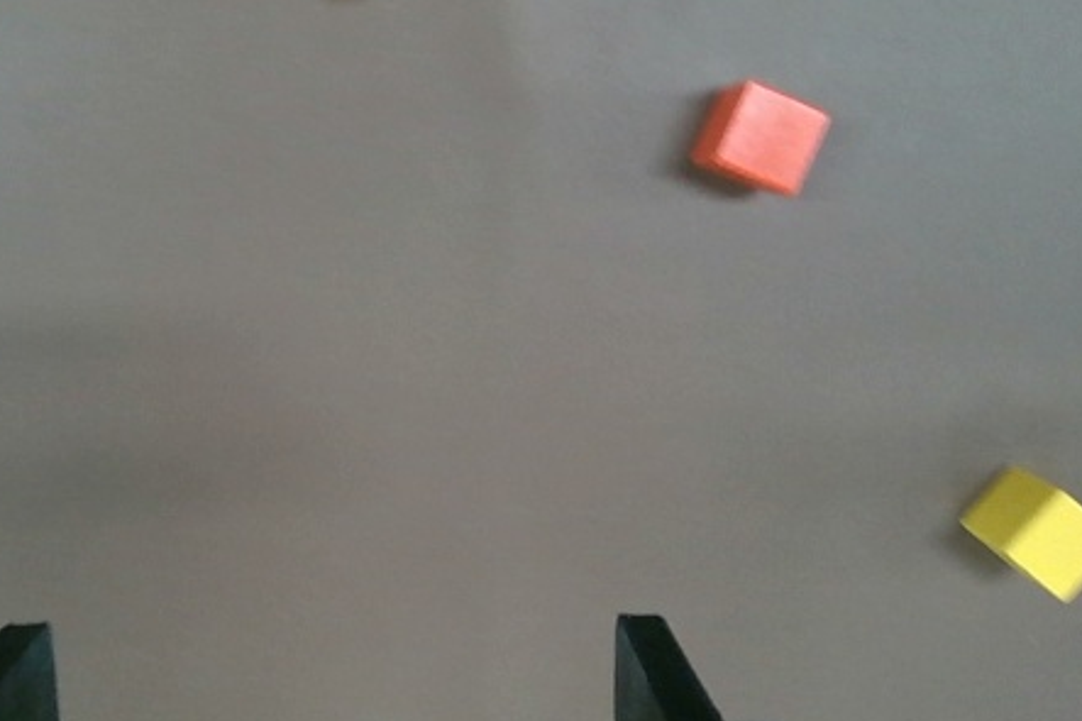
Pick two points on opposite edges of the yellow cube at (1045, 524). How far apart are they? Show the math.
Physical size: about 5.5 cm
Endpoints: (1013, 569), (1068, 494)
Size in pixels = sqrt((1068 - 1013)^2 + (569 - 494)^2) = 93 px
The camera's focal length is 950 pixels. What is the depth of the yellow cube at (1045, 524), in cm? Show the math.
Distance = focal length * physical size / size in pixels = 950 * 5.5 / 93 = 56.2 cm
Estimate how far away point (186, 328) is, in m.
0.583
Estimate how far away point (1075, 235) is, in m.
0.577
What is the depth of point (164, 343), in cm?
58.5
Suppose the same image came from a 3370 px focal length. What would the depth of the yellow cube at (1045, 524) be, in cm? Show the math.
Distance = focal length * physical size / size in pixels = 3370 * 5.5 / 93 = 199.3 cm
